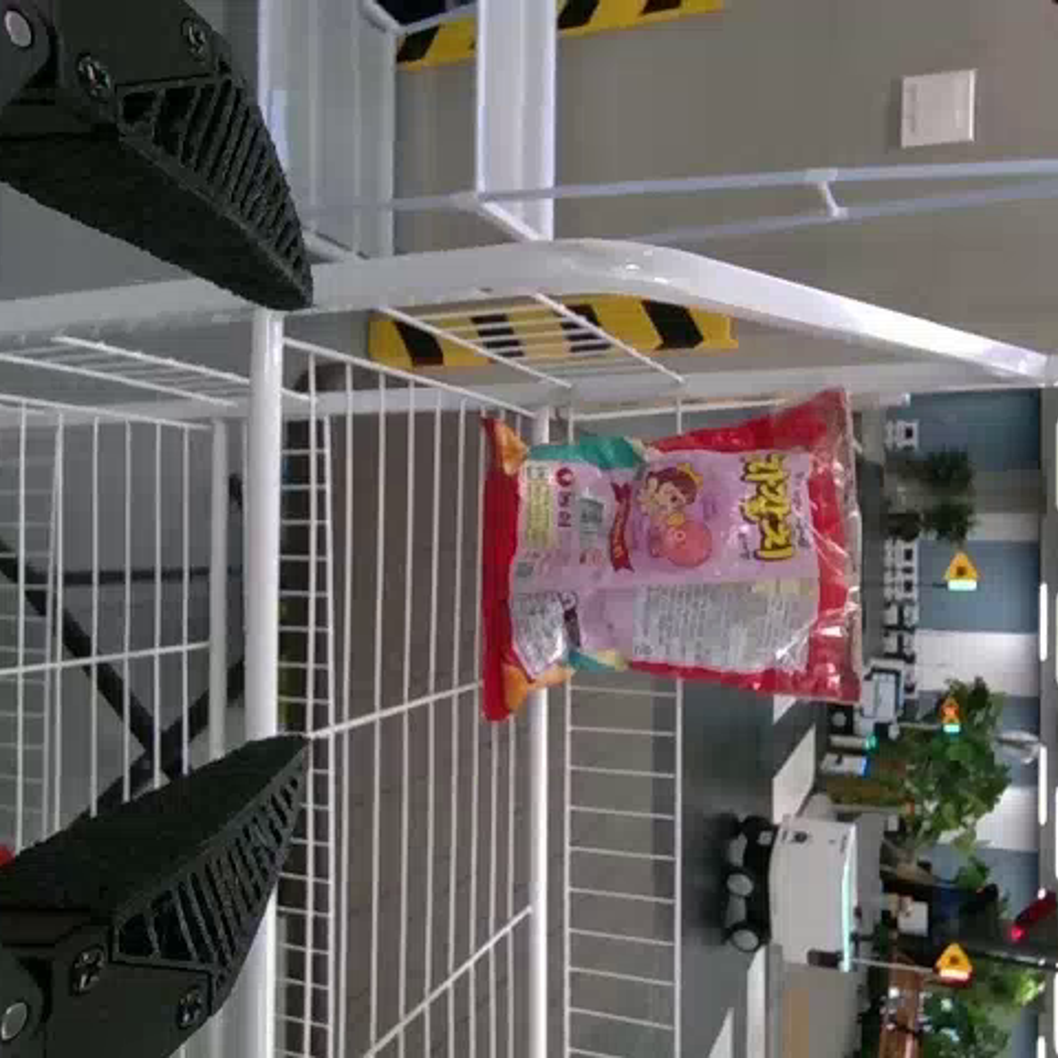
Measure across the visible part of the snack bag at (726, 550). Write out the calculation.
Actual size ≈ 21.3 cm
Edge pixels: (485, 563), (857, 544)
Size in pixels = sqrt((857 - 485)^2 + (563 - 544)^2) = 372 px
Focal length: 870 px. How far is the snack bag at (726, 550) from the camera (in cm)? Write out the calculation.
Distance = focal length * actual size / size in pixels = 870 * 21.3 / 372 = 49.8 cm
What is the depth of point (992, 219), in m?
1.438
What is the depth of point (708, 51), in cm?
161.4
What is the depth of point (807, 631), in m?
0.487
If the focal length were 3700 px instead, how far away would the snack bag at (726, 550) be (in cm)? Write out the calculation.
Distance = focal length * actual size / size in pixels = 3700 * 21.3 / 372 = 211.9 cm
